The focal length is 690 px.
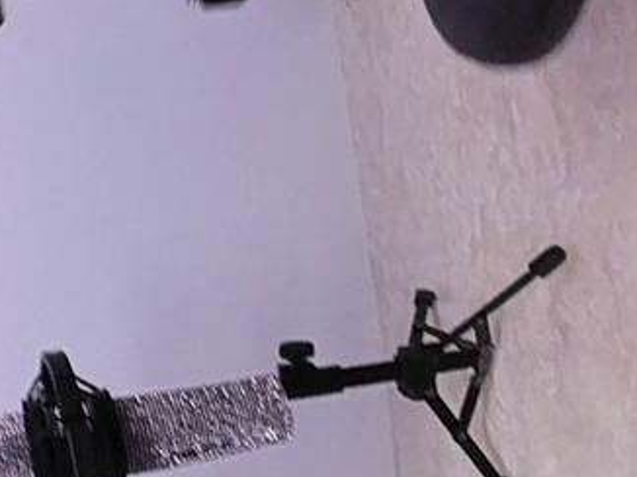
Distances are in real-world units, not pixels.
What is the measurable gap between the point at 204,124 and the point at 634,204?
0.443 metres

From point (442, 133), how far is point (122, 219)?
1.000ft

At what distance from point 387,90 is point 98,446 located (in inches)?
17.18

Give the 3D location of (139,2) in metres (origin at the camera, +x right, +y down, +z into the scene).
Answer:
(-0.184, -0.244, 0.672)

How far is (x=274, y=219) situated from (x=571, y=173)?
34.4 centimetres

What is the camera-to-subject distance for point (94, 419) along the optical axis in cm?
28.8

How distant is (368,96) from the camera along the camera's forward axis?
0.660 metres

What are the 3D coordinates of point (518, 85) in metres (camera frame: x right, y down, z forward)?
(0.130, -0.097, 0.425)

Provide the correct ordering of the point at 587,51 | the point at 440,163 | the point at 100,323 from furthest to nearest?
the point at 100,323 > the point at 440,163 > the point at 587,51

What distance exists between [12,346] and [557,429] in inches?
18.17

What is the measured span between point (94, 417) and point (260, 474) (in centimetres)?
36.4

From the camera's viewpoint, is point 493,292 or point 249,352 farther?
point 249,352

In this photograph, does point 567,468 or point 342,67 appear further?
point 342,67

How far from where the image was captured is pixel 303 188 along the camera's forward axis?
68.5 centimetres

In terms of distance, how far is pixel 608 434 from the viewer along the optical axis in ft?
1.191

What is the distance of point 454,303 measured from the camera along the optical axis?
535 millimetres

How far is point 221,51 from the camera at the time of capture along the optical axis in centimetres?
68.8

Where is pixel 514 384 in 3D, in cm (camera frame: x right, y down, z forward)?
(13.6, 10.0, 45.9)

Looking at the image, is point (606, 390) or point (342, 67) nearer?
point (606, 390)

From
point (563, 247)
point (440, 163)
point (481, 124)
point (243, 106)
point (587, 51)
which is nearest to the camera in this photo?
point (587, 51)

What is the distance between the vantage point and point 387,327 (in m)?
0.667

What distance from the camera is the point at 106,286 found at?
0.614 meters

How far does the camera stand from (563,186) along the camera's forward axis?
15.45 inches
